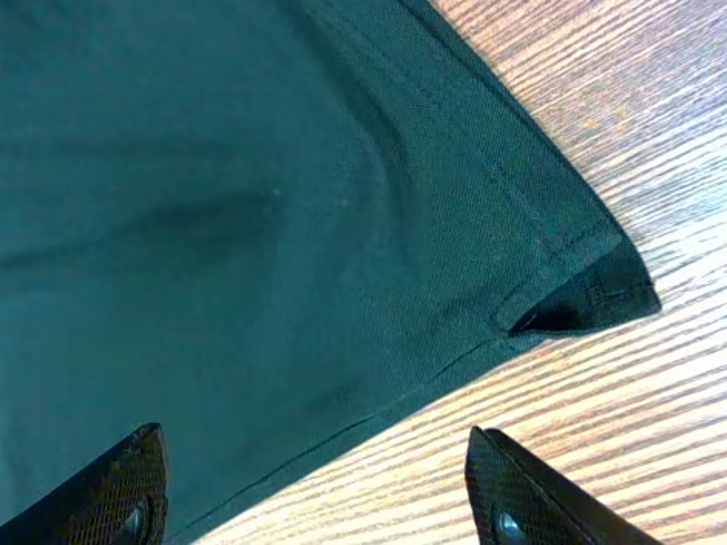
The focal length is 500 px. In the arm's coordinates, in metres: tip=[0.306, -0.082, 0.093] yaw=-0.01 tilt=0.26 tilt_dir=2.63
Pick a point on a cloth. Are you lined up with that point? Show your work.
Cloth: at (221, 220)
Where the gripper would land: (392, 278)
Offset right in the picture ≈ -0.070 m
Offset up in the picture ≈ 0.018 m
Picture right, in the arm's axes = (cos(yaw), sin(yaw)) = (cos(-0.01), sin(-0.01)) = (1.000, -0.010)
Picture up, in the arm's axes = (-sin(yaw), cos(yaw)) = (0.010, 1.000)
Move = offset right · picture right + offset up · picture up = -0.070 · (1.000, -0.010) + 0.018 · (0.010, 1.000) = (-0.070, 0.019) m
New position = tip + move = (0.306, -0.082) + (-0.070, 0.019) = (0.236, -0.063) m
Length of the move = √((-0.070)² + 0.019²) = 0.073 m
Lined up (within 0.02 m)? 0.073 ≥ 0.02, so no
